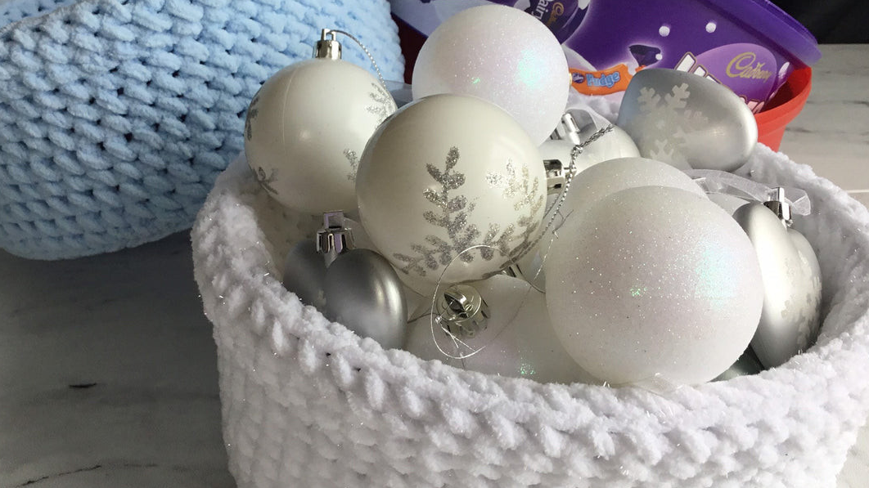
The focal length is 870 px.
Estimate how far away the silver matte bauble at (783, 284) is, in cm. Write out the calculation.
Edges: (760, 202), (781, 365)
Real span ≈ 6.3 cm
Apparent span = √((781 - 760)² + (365 - 202)²) = 164 px
Depth = focal length × real span / apparent span = 870 × 6.3 / 164 = 33.4 cm
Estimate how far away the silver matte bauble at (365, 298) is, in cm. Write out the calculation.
Edges: (365, 248), (365, 338)
Real span ≈ 3.2 cm
Apparent span = 338 - 248 = 90 px
Depth = focal length × real span / apparent span = 870 × 3.2 / 90 = 30.9 cm
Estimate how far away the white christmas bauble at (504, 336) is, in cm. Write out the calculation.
Edges: (405, 347), (591, 378)
Real span ≈ 7.1 cm
Apparent span = √((591 - 405)² + (378 - 347)²) = 189 px
Depth = focal length × real span / apparent span = 870 × 7.1 / 189 = 32.7 cm
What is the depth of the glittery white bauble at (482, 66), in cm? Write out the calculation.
Edges: (424, 43), (568, 95)
Real span ≈ 6.8 cm
Apparent span = √((568 - 424)² + (95 - 43)²) = 153 px
Depth = focal length × real span / apparent span = 870 × 6.8 / 153 = 38.7 cm
